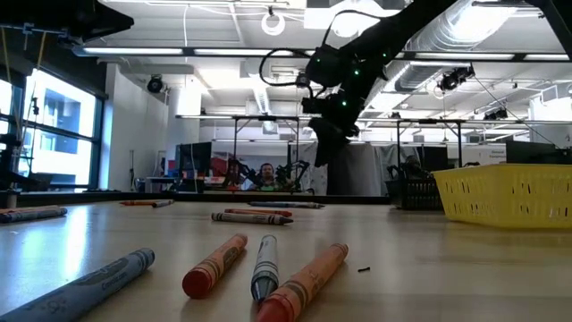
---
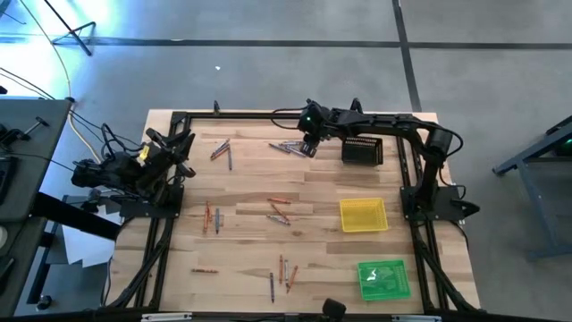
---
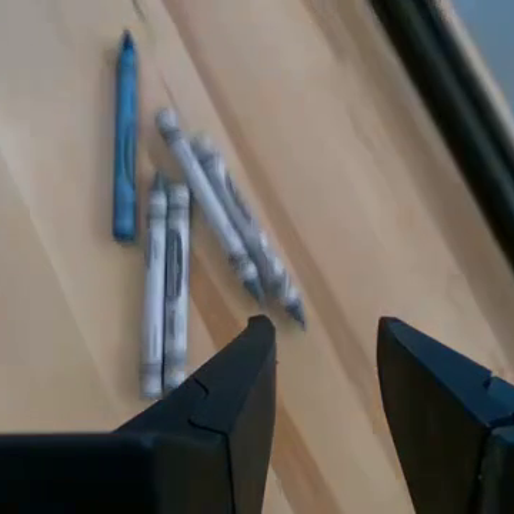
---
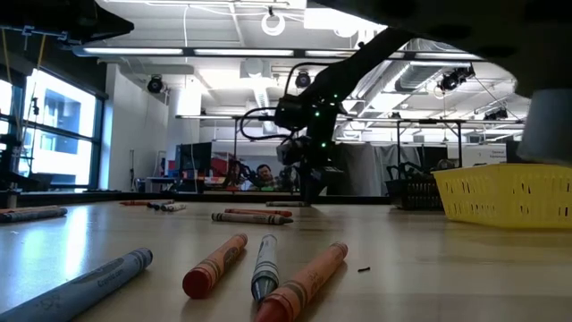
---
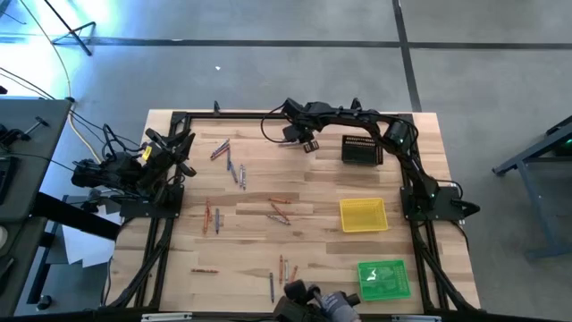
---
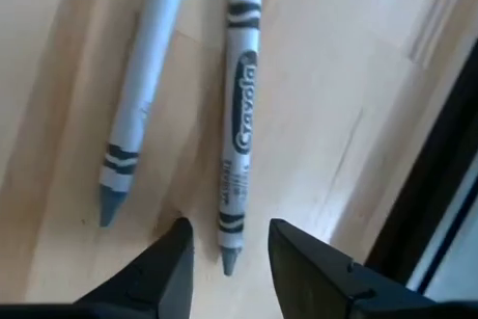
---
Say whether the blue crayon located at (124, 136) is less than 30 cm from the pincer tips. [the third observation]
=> yep
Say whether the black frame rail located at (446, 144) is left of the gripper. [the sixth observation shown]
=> nope
